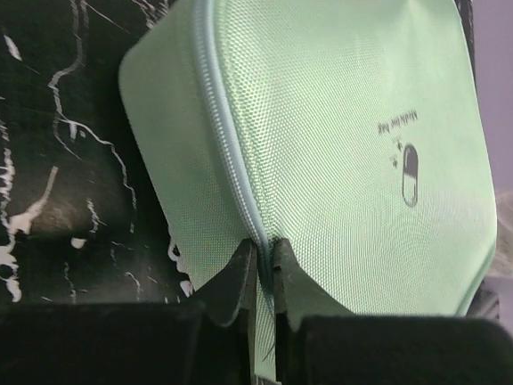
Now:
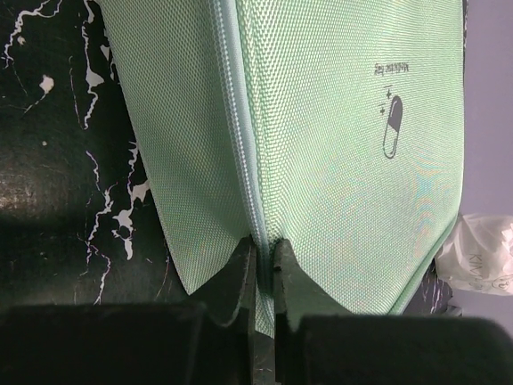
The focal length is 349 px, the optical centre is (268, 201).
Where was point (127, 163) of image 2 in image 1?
[1, 192]
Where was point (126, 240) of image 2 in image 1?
[13, 279]
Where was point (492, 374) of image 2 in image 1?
on the gripper
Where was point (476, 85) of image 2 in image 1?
[489, 43]
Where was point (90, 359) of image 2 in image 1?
on the gripper
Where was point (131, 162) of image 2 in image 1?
[6, 191]
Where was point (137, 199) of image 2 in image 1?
[22, 231]
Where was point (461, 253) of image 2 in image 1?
hidden
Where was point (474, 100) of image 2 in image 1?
[489, 60]
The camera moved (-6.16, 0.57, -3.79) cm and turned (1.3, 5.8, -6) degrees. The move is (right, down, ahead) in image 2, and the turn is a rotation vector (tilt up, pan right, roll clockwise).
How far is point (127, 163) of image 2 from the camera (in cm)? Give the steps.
Match in image 1: (1, 192)
Lens distortion: small
Without the rotation = (1, 192) rotated by (-1.3, -5.8, 6) degrees = (-57, 167)
Parallax in x = -57 - 127 = -184 px
Pixels from centre = -57 - 268 = -325 px
Depth = (focal length · move right - pixels from centre · move ahead) / parallax = (349 · (-6.16) - (-325) · (-3.79)) / (-184) = (-2149.84 - 1231.75) / (-184) = -3381.59 / (-184) = 18.4 cm
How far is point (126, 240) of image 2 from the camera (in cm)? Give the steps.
Match in image 1: (13, 279)
Lens distortion: small
Without the rotation = (13, 279) rotated by (-1.3, -5.8, 6) degrees = (-55, 263)
Parallax in x = -55 - 126 = -181 px
Pixels from centre = -55 - 268 = -323 px
Depth = (focal length · move right - pixels from centre · move ahead) / parallax = (349 · (-6.16) - (-323) · (-3.79)) / (-181) = (-2149.84 - 1224.17) / (-181) = -3374.01 / (-181) = 18.6 cm
